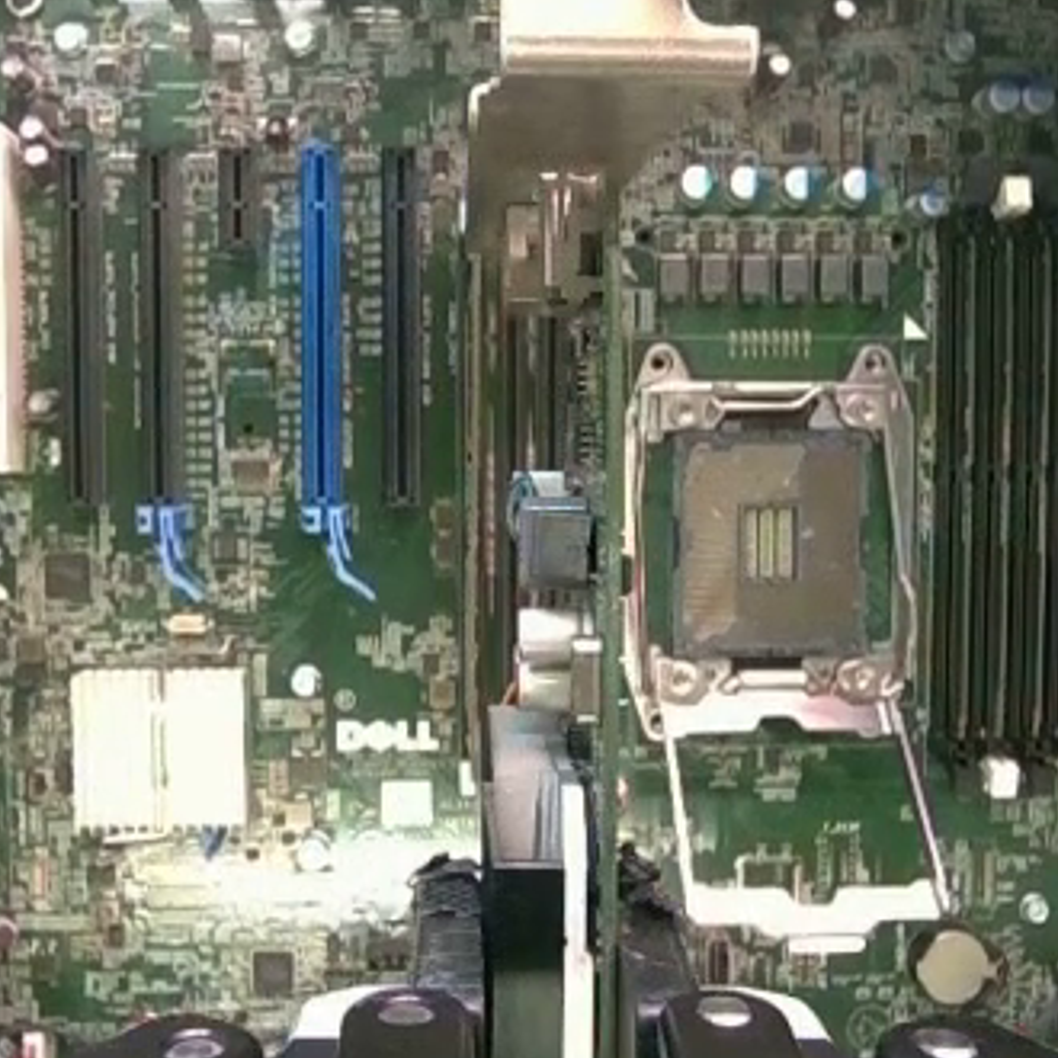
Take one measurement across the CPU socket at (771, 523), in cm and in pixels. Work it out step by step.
Real size ≈ 8.6 cm
Opposite edges: (771, 383), (771, 716)
Size in the image = 716 − 383 = 333 px
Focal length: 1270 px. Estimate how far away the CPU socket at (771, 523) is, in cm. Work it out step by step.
Depth = focal length × real size ÷ size in the image = 1270 × 8.6 ÷ 333 = 32.8 cm
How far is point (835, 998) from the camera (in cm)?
33.9
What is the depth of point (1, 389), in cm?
31.2
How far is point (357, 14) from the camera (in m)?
0.321
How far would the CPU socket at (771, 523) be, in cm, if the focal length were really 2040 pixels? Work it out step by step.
Depth = focal length × real size ÷ size in the image = 2040 × 8.6 ÷ 333 = 52.7 cm
